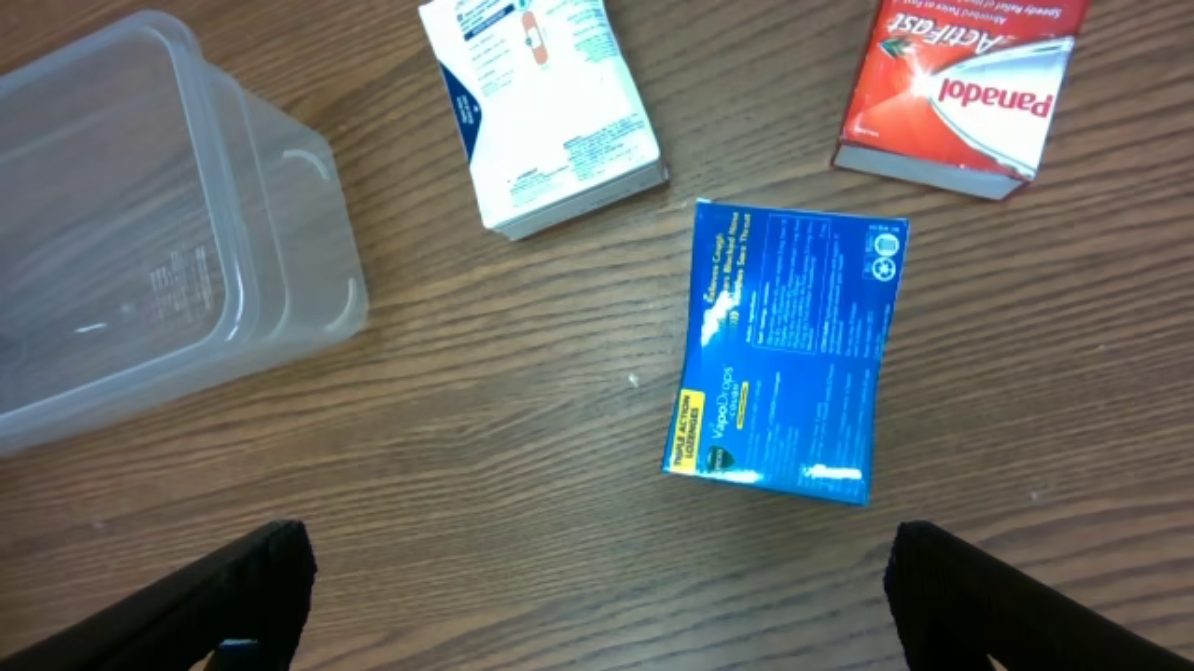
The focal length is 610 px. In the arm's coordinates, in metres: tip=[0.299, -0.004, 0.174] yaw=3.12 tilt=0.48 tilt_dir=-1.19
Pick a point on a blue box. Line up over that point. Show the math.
Blue box: at (797, 271)
Where the gripper would land: (667, 425)
Offset right in the picture ~ 0.050 m
Offset up in the picture ~ 0.062 m
Picture right, in the arm's axes = (cos(yaw), sin(yaw)) = (cos(3.12), sin(3.12)) = (-1.000, 0.022)
Picture up, in the arm's axes = (-sin(yaw), cos(yaw)) = (-0.022, -1.000)
Move = offset right * picture right + offset up * picture up = 0.050 * (-1.000, 0.022) + 0.062 * (-0.022, -1.000) = (-0.051, -0.061) m
Goal = tip + move = (0.299, -0.004) + (-0.051, -0.061) = (0.248, -0.065) m
Distance to move = sqrt((-0.051)**2 + (-0.061)**2) = 0.080 m
Lined up to begin with (within 0.02 m)? 0.080 >= 0.02, so no
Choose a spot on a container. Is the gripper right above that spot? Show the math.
Container: at (180, 263)
Where the gripper would land: (667, 425)
Offset right in the picture ~ -0.275 m
Offset up in the picture ~ 0.075 m
Picture right, in the arm's axes = (cos(yaw), sin(yaw)) = (cos(3.12), sin(3.12)) = (-1.000, 0.022)
Picture up, in the arm's axes = (-sin(yaw), cos(yaw)) = (-0.022, -1.000)
Move = offset right * picture right + offset up * picture up = -0.275 * (-1.000, 0.022) + 0.075 * (-0.022, -1.000) = (0.273, -0.081) m
Goal = tip + move = (0.299, -0.004) + (0.273, -0.081) = (0.572, -0.085) m
Distance to move = sqrt(0.273**2 + (-0.081)**2) = 0.285 m
Lined up (within 0.02 m)? 0.285 >= 0.02, so no
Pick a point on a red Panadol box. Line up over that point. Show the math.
Red Panadol box: at (967, 56)
Where the gripper would land: (667, 425)
Offset right in the picture ~ 0.111 m
Offset up in the picture ~ 0.141 m
Picture right, in the arm's axes = (cos(yaw), sin(yaw)) = (cos(3.12), sin(3.12)) = (-1.000, 0.022)
Picture up, in the arm's axes = (-sin(yaw), cos(yaw)) = (-0.022, -1.000)
Move = offset right * picture right + offset up * picture up = 0.111 * (-1.000, 0.022) + 0.141 * (-0.022, -1.000) = (-0.114, -0.139) m
Goal = tip + move = (0.299, -0.004) + (-0.114, -0.139) = (0.185, -0.143) m
Distance to move = sqrt((-0.114)**2 + (-0.139)**2) = 0.180 m
Lined up to begin with (within 0.02 m)? 0.180 >= 0.02, so no
